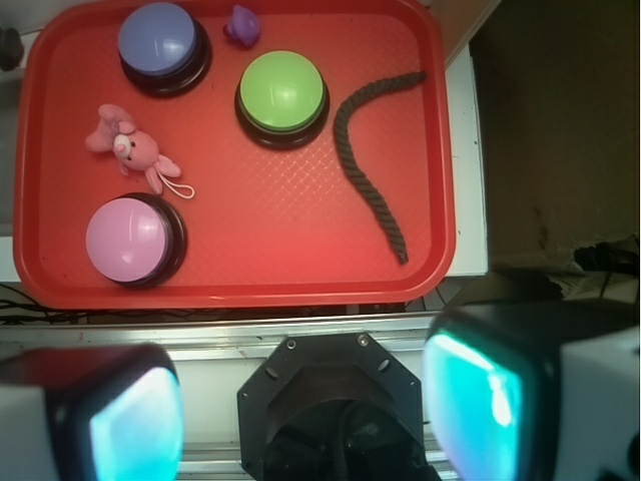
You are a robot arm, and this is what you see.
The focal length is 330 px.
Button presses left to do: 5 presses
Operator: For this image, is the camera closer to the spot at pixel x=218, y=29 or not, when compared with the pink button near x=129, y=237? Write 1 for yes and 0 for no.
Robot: 0
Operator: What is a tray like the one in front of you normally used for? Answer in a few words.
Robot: Carrying or holding items
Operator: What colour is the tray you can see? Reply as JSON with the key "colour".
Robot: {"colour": "red"}
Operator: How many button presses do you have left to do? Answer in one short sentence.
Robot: I have 5 presses left to do.
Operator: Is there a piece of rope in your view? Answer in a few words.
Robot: Yes, there is.
